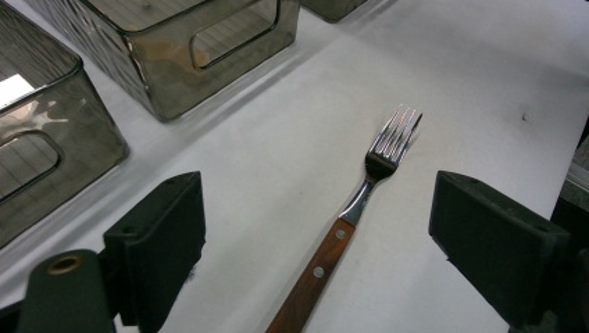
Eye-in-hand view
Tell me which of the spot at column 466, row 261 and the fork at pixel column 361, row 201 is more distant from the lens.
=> Comparing how far the spot at column 466, row 261 and the fork at pixel column 361, row 201 are from the camera, the farther is the fork at pixel column 361, row 201.
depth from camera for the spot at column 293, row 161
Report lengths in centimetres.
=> Measured from the camera, the spot at column 293, row 161 is 21.6 cm away.
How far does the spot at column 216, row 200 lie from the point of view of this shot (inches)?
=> The distance from the camera to the spot at column 216, row 200 is 7.7 in.
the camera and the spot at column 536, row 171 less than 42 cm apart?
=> Yes.
